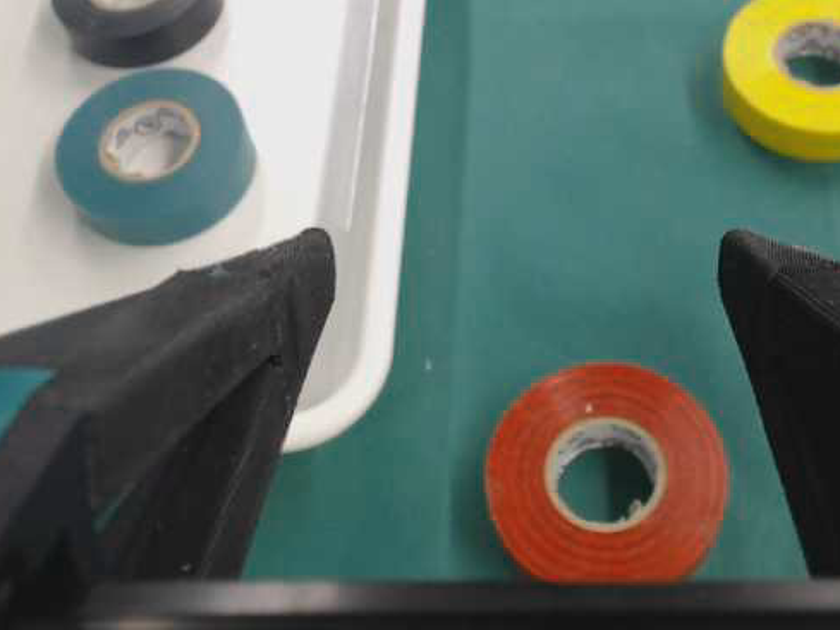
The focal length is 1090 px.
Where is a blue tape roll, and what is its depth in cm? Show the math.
Position in the image: (155, 153)
Endpoints: (72, 199), (241, 114)
Apparent span = √((241 - 72)² + (199 - 114)²) = 189 px
Actual span ≈ 6.9 cm
Distance from the camera = focal length · actual span / apparent span = 1090 · 6.9 / 189 = 39.8 cm
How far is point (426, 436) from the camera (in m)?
0.37
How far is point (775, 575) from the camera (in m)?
0.34
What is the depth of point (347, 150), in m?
0.43
